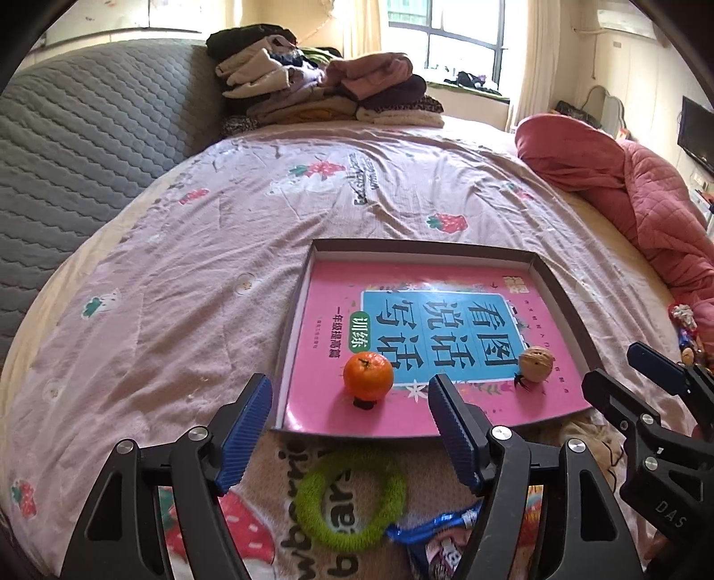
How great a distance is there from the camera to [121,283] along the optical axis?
0.289 m

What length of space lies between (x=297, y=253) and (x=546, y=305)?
0.319 metres

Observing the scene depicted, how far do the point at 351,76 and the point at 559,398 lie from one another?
1222mm

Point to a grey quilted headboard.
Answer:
[89,133]

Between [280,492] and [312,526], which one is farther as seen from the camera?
[280,492]

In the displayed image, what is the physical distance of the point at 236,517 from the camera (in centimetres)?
13.8

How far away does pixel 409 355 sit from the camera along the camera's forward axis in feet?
0.779

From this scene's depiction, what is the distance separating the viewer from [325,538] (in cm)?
12.2

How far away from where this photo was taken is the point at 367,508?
5.90 inches

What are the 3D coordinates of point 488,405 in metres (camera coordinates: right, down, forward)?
(0.113, 0.083, 0.199)

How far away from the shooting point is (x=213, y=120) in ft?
2.831

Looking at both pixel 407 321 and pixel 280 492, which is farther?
pixel 407 321

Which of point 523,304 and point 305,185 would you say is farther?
point 305,185

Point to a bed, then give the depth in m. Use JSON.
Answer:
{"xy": [312, 214], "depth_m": 0.400}

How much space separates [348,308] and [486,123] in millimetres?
2961

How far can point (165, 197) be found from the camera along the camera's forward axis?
0.472 metres

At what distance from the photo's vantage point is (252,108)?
0.929m

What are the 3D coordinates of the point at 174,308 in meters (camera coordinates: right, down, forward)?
(-0.203, 0.003, 0.267)

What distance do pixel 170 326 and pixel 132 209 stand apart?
0.465 metres
